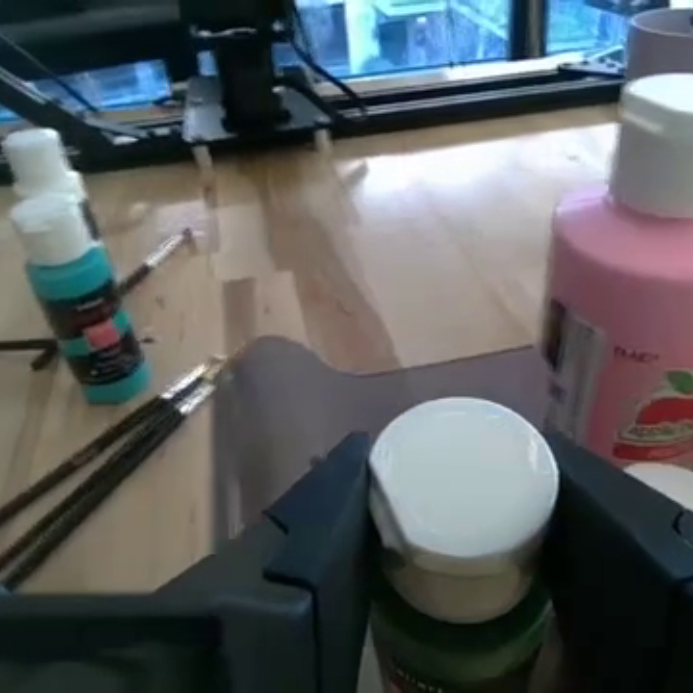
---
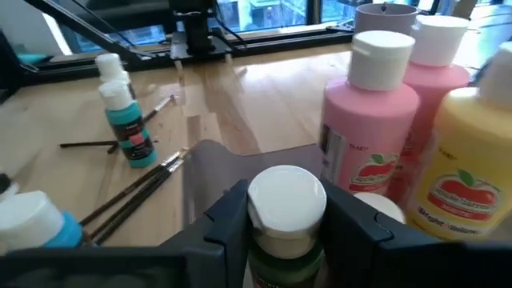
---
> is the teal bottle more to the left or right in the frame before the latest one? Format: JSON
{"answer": "left"}
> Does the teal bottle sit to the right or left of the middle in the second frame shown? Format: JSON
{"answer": "left"}
